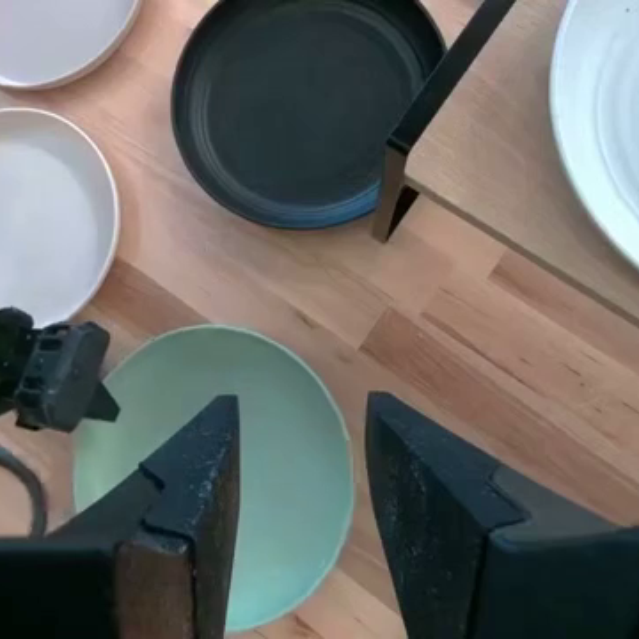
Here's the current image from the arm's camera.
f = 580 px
**What distance lies between the grey-green plate at 201,362 and the tips of the gripper in mm? Tell me briefly.**
approx 313 mm

**How far ahead of the fingertips is the black plate at 304,71, measured along the gripper's pointing direction in mm? Tell me briefly.**
Something like 369 mm.

**How far in the gripper's pointing direction does the white plate at 13,210 lie beyond the fingertips in mm? Tell me briefly.**
About 373 mm.

**Which way to the white plate at 13,210 from the tool tip, left or right? Answer in a sentence.**
I'm going with left.

**Vertically, in the tool's frame, how far is it from the tool tip's line to the black plate at 304,71 in mm? Answer in a sentence.**
Go 80 mm up.

